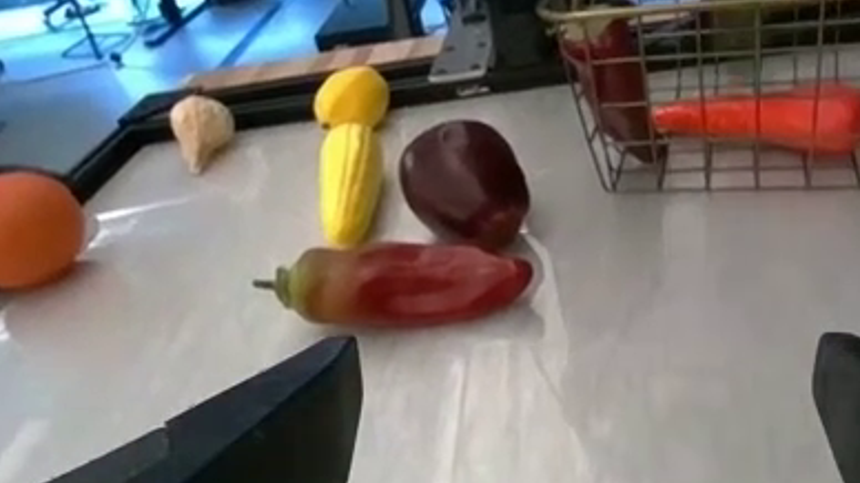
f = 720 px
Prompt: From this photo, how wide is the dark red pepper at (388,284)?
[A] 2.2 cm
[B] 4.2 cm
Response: B

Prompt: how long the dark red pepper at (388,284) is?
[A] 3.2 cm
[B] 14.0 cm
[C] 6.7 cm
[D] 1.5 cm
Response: B

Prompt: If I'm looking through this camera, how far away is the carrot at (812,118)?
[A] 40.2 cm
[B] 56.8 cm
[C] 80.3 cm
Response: A

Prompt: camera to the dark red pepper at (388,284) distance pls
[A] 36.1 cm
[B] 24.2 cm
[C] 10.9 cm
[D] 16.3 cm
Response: A

